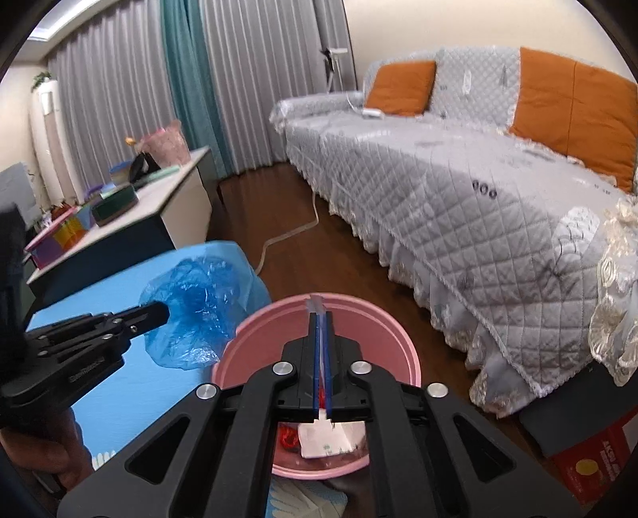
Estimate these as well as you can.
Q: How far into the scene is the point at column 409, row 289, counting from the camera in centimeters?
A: 71.2 centimeters.
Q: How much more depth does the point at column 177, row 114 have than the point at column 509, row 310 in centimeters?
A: 130.9 centimeters.
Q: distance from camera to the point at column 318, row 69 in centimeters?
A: 180.1 centimeters.
